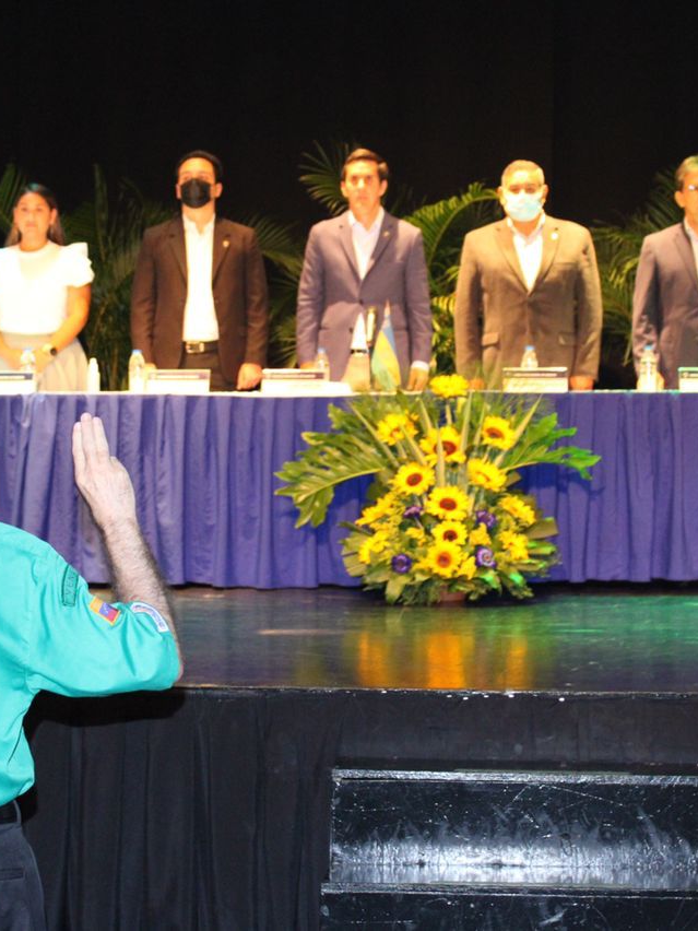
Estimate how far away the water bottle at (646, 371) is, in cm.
482.4
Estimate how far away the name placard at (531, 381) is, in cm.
461.7
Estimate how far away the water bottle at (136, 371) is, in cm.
493.0
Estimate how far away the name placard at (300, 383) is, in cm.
469.1
